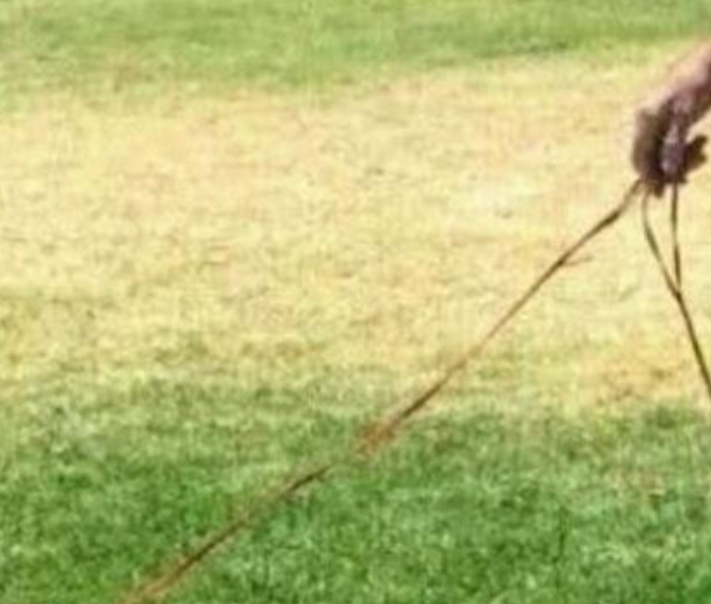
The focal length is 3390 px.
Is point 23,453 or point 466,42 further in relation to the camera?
point 466,42

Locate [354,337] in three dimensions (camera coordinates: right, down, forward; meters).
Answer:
(0.00, 0.07, 6.71)

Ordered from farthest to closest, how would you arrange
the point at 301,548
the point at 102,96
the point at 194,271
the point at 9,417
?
the point at 102,96 > the point at 194,271 > the point at 9,417 > the point at 301,548

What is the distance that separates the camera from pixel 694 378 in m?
6.33

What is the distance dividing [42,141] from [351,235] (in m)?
1.58

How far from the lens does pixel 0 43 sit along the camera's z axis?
10.8 meters

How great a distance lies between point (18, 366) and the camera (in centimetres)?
658

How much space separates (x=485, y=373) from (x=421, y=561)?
4.24 ft

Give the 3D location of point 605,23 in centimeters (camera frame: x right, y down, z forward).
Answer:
(81, -90, 1096)

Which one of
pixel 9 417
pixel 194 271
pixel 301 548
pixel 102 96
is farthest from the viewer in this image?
pixel 102 96

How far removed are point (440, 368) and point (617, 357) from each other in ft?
1.14

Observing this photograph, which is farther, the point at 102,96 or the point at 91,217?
the point at 102,96

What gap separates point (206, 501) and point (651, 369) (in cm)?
120

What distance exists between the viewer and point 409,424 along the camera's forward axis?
6024 mm

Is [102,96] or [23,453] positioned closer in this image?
[23,453]

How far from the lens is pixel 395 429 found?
5.93 m

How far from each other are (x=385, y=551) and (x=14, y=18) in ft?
21.1

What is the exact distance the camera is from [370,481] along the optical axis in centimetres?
563

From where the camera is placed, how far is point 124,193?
8.27m

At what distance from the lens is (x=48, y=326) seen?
689 cm

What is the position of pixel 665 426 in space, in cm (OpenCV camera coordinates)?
(55, 22, 600)

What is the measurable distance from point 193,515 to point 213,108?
4051 millimetres

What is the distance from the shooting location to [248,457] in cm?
583
